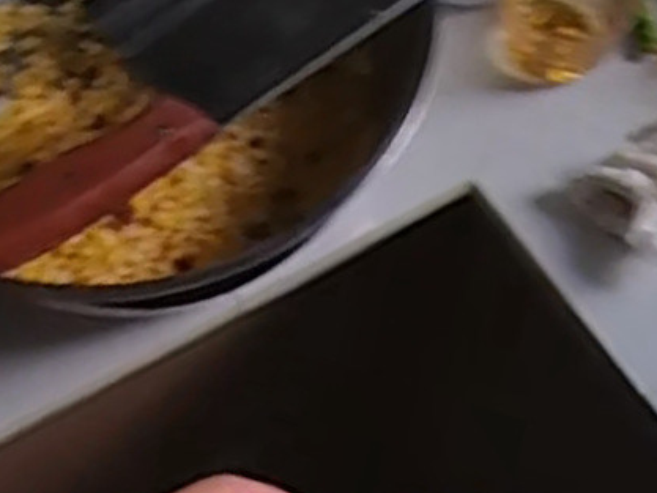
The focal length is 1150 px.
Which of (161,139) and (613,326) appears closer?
(161,139)

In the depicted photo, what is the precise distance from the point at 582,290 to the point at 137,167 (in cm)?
24.1

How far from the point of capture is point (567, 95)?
2.115 ft

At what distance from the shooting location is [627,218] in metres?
0.58

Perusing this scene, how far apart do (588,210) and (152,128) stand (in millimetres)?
238

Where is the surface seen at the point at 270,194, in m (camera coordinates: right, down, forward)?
(-0.030, -0.027, 0.587)

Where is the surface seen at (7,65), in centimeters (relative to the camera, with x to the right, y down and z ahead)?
(-18.4, -10.3, 64.2)

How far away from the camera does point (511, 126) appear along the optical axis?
0.65 m

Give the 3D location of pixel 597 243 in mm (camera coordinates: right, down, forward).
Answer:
(135, -2, 598)

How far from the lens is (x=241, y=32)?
0.52 meters

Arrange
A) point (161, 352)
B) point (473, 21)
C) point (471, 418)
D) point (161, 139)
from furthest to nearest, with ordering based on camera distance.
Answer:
point (471, 418), point (473, 21), point (161, 352), point (161, 139)

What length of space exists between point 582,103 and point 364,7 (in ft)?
0.54

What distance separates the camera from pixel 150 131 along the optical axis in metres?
0.49

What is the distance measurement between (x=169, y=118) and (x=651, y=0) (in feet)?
1.02

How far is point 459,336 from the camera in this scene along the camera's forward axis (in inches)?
34.79

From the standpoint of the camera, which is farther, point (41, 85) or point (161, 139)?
point (41, 85)

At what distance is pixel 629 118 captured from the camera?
640 mm

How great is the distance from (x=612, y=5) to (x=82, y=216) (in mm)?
330

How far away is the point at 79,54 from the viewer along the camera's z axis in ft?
2.10

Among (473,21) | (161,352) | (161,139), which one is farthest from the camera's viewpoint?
(473,21)

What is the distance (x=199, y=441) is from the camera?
924mm

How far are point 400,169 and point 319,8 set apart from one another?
0.465 feet

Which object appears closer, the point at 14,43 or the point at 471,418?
the point at 14,43
